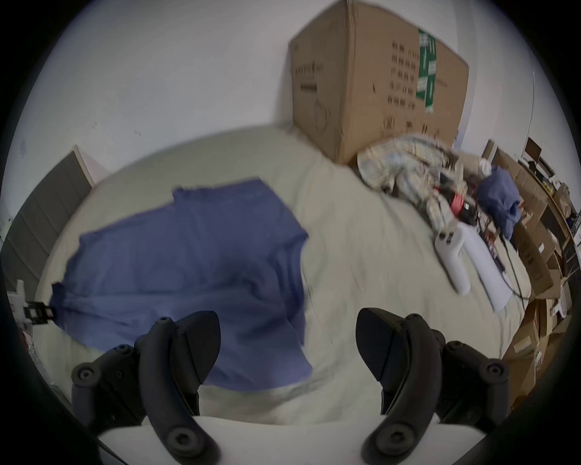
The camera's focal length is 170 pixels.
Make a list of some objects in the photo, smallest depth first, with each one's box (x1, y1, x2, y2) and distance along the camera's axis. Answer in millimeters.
1. crumpled blue cloth: [50, 180, 312, 391]; 251 mm
2. plaid cloth: [357, 135, 467, 232]; 324 mm

